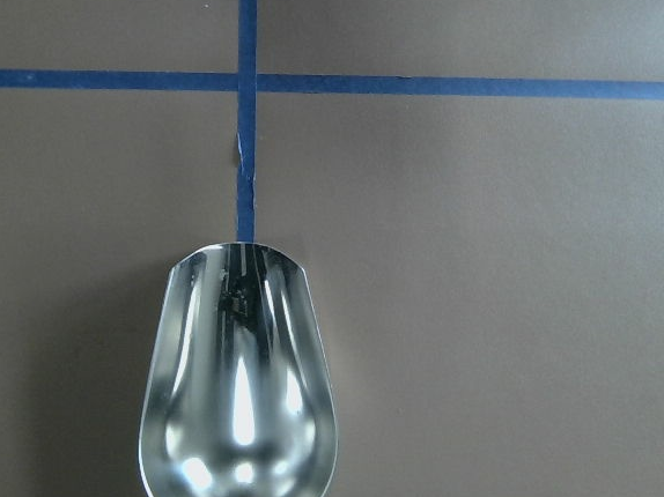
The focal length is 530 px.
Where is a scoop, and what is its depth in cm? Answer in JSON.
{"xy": [238, 429], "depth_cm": 27.3}
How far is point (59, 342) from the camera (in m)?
0.296
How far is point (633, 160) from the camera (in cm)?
30.8
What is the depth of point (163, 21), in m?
0.294
